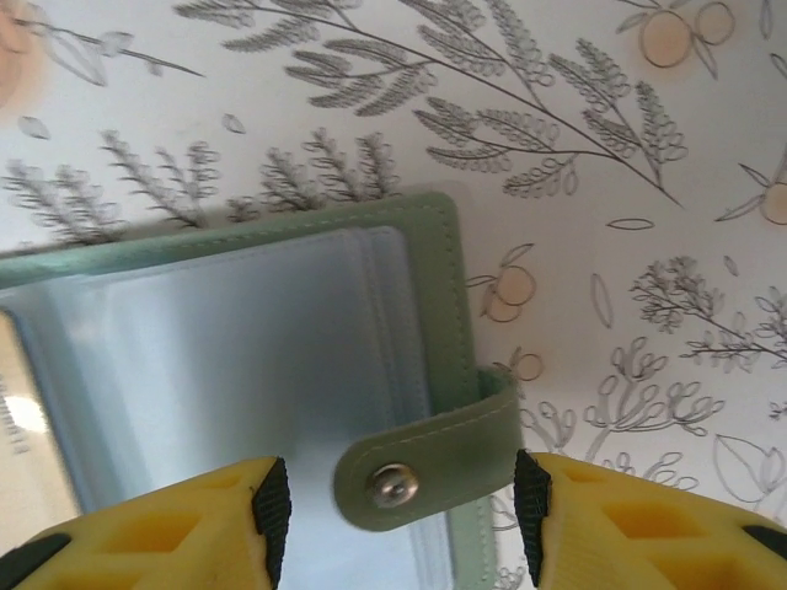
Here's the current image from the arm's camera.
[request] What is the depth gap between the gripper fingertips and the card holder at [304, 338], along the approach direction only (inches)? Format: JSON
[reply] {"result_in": 0.8}
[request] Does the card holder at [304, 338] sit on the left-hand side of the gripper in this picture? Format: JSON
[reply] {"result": true}
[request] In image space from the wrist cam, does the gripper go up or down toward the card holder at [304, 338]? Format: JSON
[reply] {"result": "up"}
